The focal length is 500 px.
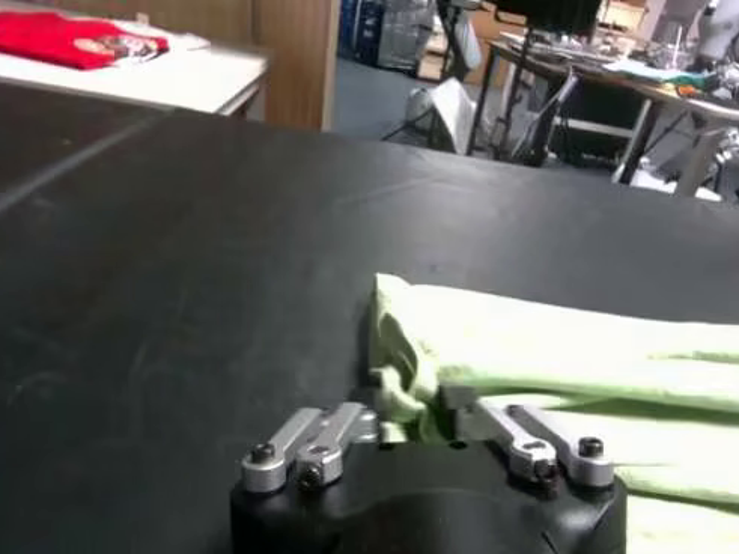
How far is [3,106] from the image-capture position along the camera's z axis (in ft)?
1.604

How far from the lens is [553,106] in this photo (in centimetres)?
205.6

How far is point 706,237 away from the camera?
481 millimetres

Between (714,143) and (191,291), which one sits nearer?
(191,291)

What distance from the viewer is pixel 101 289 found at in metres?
0.270

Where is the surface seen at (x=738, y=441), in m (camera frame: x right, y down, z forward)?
(0.190, 0.085, 0.244)

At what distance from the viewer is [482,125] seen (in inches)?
130.87

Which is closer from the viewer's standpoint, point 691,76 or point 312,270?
point 312,270

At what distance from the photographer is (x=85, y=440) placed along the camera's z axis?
0.190m

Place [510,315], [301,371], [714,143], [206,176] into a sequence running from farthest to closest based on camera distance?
[714,143] > [206,176] > [510,315] > [301,371]

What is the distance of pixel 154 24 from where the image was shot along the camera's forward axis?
48.76 inches

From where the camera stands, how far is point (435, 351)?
0.869ft

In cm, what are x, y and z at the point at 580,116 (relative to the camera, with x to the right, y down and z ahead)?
(161.9, -122.8, 371.3)

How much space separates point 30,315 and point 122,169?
198mm

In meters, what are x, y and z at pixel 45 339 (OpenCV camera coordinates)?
(-0.148, 0.029, 0.232)

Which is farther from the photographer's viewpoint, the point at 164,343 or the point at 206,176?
the point at 206,176

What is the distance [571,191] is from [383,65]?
6157mm

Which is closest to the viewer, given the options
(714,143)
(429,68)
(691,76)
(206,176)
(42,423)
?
(42,423)

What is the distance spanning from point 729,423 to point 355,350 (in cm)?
20.0

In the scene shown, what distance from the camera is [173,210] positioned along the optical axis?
1.183 feet

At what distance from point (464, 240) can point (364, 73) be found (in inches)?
225.46

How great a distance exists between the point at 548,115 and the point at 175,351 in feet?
7.119
